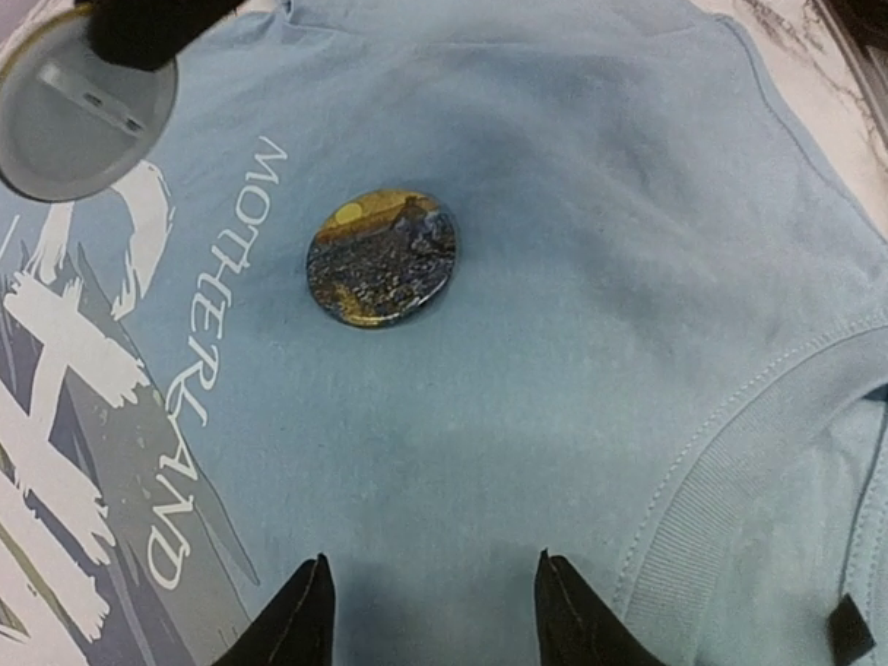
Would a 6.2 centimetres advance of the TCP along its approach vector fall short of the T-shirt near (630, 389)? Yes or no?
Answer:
no
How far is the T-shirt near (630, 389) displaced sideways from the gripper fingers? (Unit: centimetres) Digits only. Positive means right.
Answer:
4.8
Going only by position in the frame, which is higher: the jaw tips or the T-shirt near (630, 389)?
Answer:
the T-shirt near (630, 389)
